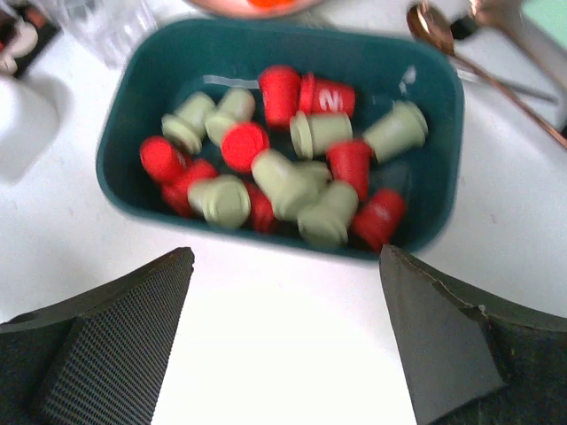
Prompt: If the image were cropped to keep only x >= width / 2, would the part of the dark teal storage basket at 178,62 be cut out?
Response: Yes

Prompt: Were the dark teal storage basket at 178,62 exchanged with an item placed at the very middle of the picture, in which direction, right or left, would the dark teal storage basket at 178,62 be carried?
Response: Right

